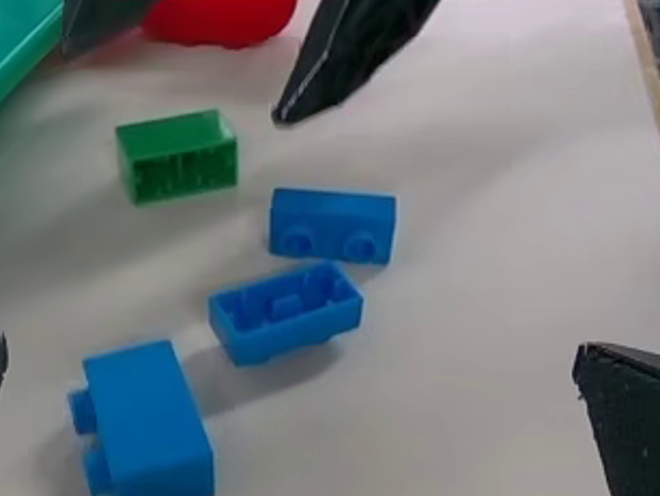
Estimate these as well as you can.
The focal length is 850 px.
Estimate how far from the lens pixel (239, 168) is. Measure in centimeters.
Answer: About 26.1 centimeters.
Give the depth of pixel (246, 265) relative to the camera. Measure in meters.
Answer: About 0.228 meters.
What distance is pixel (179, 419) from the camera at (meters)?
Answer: About 0.166 meters.
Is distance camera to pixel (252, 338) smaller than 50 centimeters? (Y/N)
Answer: Y.
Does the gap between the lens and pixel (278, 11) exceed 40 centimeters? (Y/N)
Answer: N.
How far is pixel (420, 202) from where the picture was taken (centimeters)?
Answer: About 25.1 centimeters.
